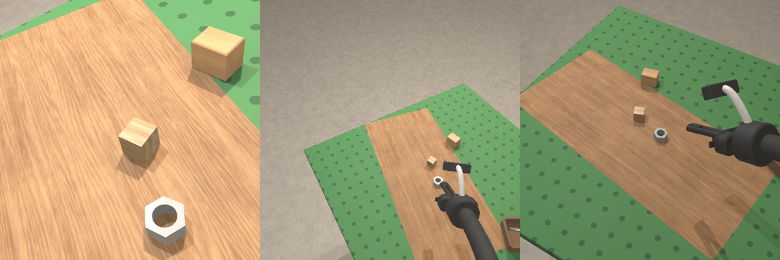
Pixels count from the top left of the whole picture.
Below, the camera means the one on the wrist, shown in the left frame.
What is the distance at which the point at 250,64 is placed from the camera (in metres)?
0.405

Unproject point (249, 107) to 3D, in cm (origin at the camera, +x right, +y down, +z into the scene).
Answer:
(12.3, -2.3, 36.5)

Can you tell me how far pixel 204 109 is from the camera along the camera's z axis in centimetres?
37.4

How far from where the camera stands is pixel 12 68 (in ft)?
1.582

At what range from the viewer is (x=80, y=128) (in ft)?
1.270

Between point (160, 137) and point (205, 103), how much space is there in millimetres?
64

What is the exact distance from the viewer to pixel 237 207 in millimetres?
298

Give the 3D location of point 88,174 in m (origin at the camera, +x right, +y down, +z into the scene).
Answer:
(-0.041, 0.045, 0.345)

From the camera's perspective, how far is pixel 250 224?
0.287m

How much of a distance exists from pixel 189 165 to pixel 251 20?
0.234 m

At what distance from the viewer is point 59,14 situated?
0.551 metres

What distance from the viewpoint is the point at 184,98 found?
38.9 centimetres

